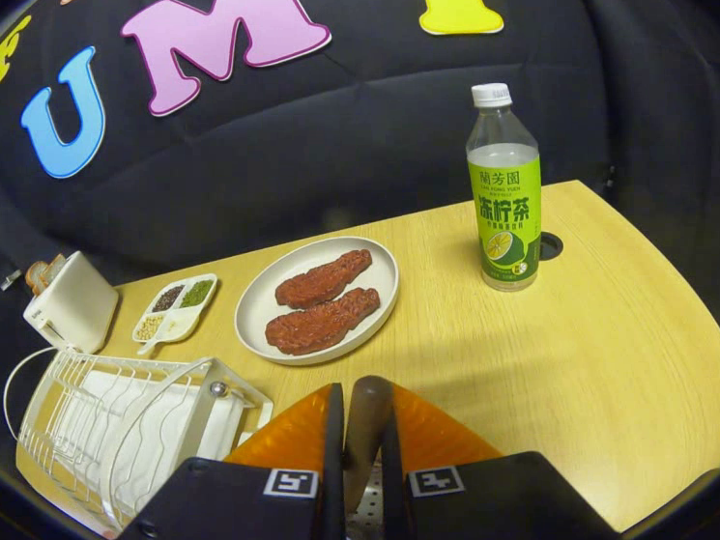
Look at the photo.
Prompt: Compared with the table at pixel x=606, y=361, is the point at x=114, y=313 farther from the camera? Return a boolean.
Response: True

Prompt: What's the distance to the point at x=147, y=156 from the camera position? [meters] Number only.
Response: 0.459

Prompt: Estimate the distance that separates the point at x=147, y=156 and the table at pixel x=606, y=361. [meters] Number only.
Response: 0.731

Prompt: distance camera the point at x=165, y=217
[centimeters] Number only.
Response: 54.9

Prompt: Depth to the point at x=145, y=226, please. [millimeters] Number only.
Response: 561

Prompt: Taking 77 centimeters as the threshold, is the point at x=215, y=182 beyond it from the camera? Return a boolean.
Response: False

